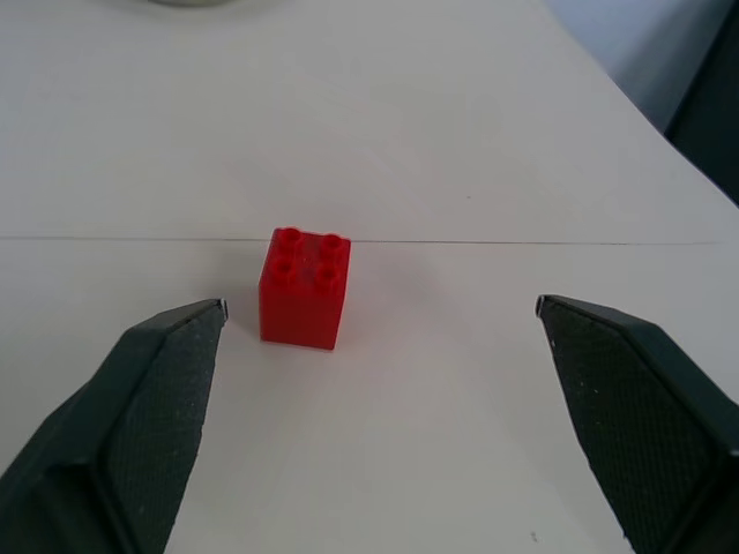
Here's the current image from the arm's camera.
Q1. Out of the surface at [192, 278] and the surface at [179, 441], which is closer in?
A. the surface at [179, 441]
B. the surface at [192, 278]
A1. A. the surface at [179, 441]

Q2. Which lies at the greater depth: the surface at [625, 463] or the surface at [565, 300]?
A. the surface at [625, 463]
B. the surface at [565, 300]
A2. B. the surface at [565, 300]

Q3. Straight-line distance, the surface at [565, 300] to the surface at [625, 463]?
A. 49 millimeters
B. 33 millimeters
A3. B. 33 millimeters

Q4. what is distance between the surface at [179, 441] and the surface at [192, 278]
A. 76 millimeters
B. 142 millimeters
C. 266 millimeters
A4. B. 142 millimeters

Q5. how far the surface at [132, 369] from the surface at [170, 375]
Report lengths in mm.
A5. 8 millimeters

Q6. Estimate depth: the surface at [170, 375].
A. 34 millimeters
B. 154 millimeters
C. 16 millimeters
D. 73 millimeters
A6. D. 73 millimeters

Q7. Determine whether the surface at [132, 369] is positioned at a distance of less than 50 millimeters from the camera.
A. Yes
B. No
A7. B. No

Q8. Estimate how far from the lens the surface at [178, 372] is.
A. 76 millimeters
B. 38 millimeters
A8. A. 76 millimeters

